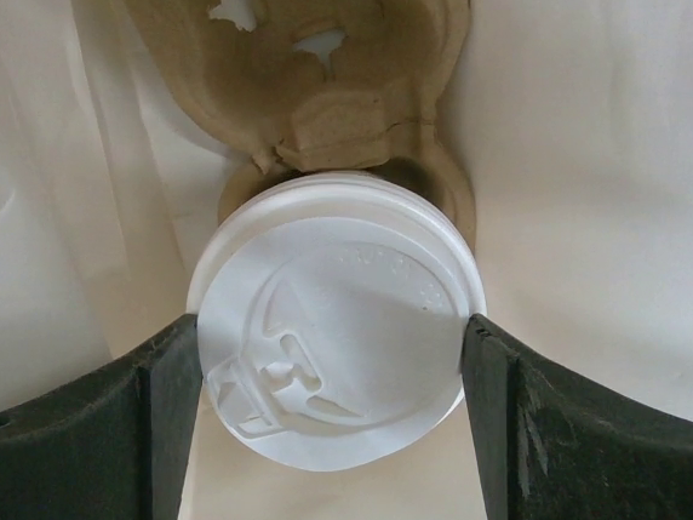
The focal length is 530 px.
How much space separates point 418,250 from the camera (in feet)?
0.456

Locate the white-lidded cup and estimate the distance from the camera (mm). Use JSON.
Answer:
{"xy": [336, 335], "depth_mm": 149}

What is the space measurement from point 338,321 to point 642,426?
0.288 feet

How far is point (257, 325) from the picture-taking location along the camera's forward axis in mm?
146

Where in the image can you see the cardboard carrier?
[348, 92]

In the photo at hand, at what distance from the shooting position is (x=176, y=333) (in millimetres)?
124

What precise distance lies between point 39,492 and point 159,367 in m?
0.043

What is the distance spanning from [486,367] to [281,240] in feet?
0.197

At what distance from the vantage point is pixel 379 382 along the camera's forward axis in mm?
154

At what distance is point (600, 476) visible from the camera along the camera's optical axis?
0.070 metres

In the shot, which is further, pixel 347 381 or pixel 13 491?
pixel 347 381

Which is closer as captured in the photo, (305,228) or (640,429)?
(640,429)

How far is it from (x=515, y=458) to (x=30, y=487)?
82 mm

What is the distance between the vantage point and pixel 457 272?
5.66 inches

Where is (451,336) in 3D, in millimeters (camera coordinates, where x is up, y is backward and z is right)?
(-21, -147, 29)

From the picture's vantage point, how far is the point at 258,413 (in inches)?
6.03

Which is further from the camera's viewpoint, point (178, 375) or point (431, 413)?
point (431, 413)

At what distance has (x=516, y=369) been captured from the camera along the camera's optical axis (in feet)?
0.338

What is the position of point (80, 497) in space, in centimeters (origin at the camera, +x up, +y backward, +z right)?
(-3.4, -7.4, -3.8)
